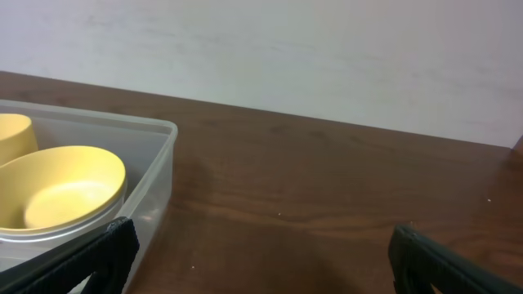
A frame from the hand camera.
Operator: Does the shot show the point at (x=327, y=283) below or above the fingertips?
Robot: below
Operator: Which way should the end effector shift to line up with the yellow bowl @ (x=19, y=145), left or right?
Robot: left
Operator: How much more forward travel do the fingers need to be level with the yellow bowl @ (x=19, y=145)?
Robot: roughly 17.3 centimeters
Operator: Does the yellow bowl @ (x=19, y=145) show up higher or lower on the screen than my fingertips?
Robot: higher
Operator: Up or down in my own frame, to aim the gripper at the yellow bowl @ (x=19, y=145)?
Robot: down
